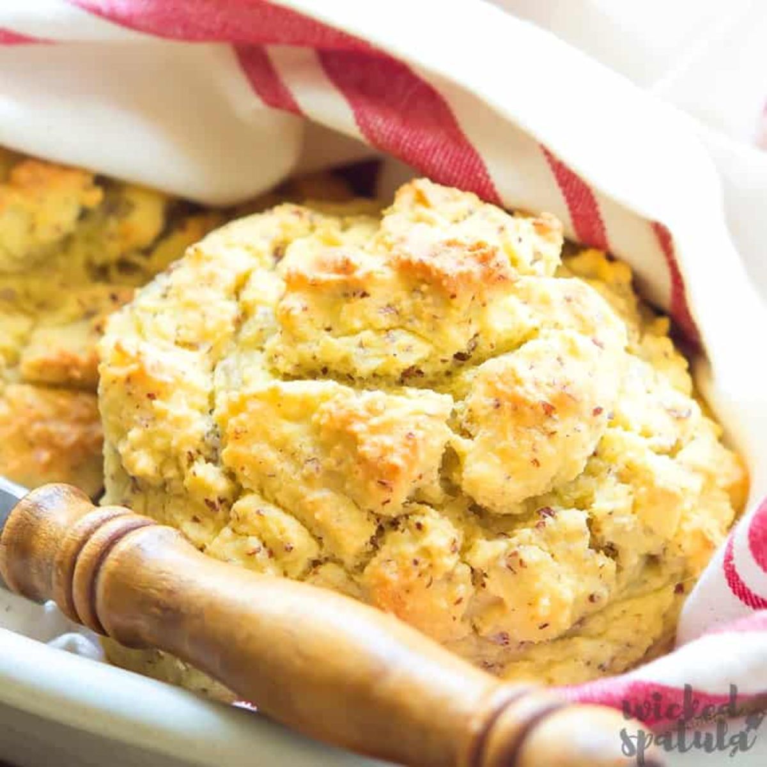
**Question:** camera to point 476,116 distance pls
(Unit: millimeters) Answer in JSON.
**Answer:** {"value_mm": 219}

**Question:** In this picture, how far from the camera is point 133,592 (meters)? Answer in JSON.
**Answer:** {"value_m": 0.168}

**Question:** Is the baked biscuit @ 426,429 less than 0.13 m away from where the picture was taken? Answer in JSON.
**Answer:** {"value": false}

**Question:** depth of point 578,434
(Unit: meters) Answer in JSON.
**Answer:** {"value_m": 0.189}

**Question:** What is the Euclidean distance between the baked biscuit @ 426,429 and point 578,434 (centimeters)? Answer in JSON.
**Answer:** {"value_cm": 1.7}

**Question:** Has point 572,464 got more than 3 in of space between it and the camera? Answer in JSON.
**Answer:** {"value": true}

